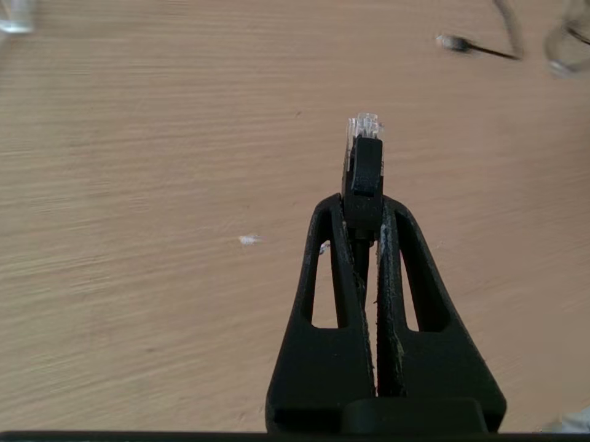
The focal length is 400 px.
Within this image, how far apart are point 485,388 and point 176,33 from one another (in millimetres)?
349

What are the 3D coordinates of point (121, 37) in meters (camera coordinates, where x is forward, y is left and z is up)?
(0.321, 0.134, 0.143)

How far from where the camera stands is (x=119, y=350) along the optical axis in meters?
0.258

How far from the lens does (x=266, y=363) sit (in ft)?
0.911

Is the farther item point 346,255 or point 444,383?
point 346,255

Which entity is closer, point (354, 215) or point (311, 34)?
point (354, 215)

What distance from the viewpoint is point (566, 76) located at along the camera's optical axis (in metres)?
0.463

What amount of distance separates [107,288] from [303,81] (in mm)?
230

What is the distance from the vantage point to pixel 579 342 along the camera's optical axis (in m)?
0.361

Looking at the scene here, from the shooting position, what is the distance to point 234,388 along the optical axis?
268mm

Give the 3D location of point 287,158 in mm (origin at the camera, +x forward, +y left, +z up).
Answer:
(330, 6, 51)

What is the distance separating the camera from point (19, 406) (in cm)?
23.7

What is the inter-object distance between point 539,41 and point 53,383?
0.589 meters

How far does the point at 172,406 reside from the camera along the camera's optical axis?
0.256m

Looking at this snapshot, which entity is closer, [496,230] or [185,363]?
[185,363]

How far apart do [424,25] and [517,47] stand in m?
0.129

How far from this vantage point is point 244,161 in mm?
319

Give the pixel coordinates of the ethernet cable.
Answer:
(364, 161)
